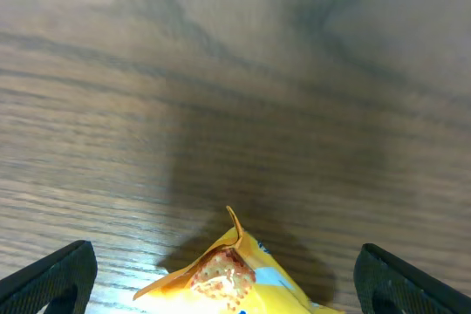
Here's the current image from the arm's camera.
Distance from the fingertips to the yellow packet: 31mm.
